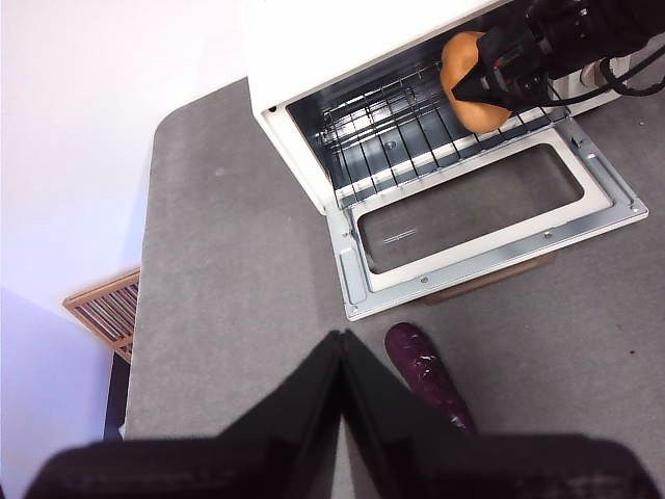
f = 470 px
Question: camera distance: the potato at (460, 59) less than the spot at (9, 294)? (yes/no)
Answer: yes

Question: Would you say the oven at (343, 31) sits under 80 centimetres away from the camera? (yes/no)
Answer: yes

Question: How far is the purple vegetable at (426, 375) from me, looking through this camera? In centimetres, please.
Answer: 42 centimetres

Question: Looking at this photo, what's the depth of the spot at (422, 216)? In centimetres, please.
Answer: 56 centimetres

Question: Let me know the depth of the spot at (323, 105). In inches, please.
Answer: 25 inches

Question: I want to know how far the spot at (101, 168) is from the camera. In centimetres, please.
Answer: 96 centimetres

